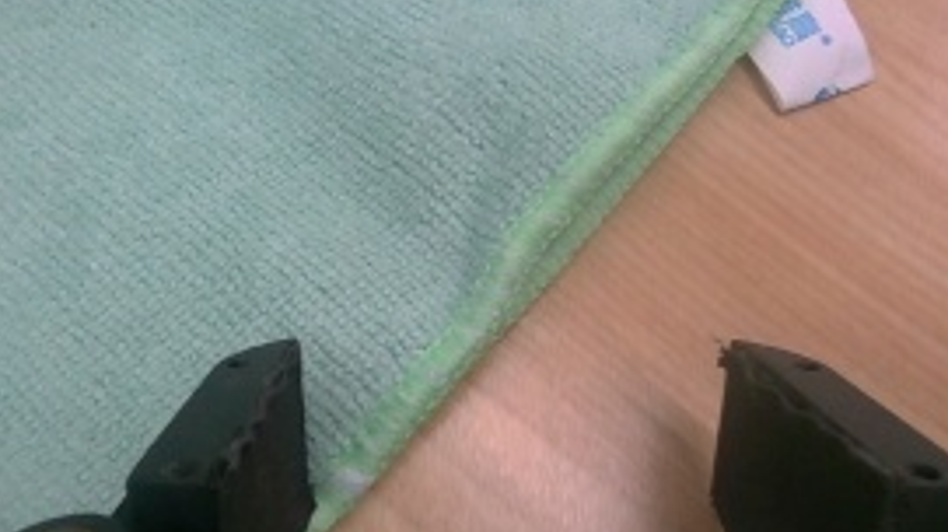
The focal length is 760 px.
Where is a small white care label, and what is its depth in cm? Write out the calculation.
Pixel: (809, 54)
Edge pixels: (783, 0), (832, 97)
Size in the image = sqrt((832 - 783)^2 + (97 - 0)^2) = 109 px
Real size ≈ 2.1 cm
Distance = focal length * real size / size in the image = 760 * 2.1 / 109 = 14.6 cm
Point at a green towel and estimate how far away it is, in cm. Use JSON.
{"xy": [187, 148], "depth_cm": 11.6}
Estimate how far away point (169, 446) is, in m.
0.070
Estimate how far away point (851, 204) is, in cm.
13.0
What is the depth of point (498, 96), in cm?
12.9
